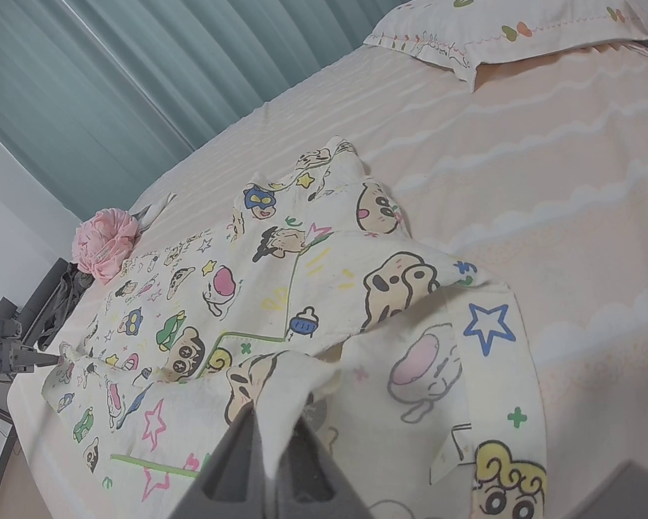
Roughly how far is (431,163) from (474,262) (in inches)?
4.41

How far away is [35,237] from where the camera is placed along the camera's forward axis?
4.693 feet

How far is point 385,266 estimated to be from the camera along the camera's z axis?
13.9 centimetres

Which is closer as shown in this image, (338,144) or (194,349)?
(194,349)

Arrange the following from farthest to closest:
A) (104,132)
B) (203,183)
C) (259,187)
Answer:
(104,132) > (203,183) > (259,187)

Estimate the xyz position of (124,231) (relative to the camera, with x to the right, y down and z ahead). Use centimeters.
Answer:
(-53.5, -8.1, 56.7)

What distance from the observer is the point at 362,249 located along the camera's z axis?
15.2 centimetres

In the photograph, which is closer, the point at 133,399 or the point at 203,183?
the point at 133,399

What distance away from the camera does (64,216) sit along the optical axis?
1.701 meters

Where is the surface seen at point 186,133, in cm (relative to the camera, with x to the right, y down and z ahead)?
(-84.8, -83.3, 141.4)

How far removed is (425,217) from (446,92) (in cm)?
22.9

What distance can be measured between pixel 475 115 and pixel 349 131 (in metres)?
0.171

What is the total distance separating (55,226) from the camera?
160.8cm

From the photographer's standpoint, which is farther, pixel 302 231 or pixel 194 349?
pixel 302 231

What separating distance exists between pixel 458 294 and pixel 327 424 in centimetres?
9.1

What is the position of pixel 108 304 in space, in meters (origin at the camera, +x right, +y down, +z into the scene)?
(-0.400, 0.086, 0.374)

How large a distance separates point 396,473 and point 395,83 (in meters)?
0.500

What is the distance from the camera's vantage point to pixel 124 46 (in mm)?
952

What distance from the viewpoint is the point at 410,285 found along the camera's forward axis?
4.91 inches

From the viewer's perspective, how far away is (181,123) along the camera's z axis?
1.362 metres

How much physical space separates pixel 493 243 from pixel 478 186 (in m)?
0.056

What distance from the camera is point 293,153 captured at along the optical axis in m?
0.400

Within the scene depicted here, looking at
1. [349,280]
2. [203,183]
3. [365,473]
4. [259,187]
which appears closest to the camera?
[365,473]
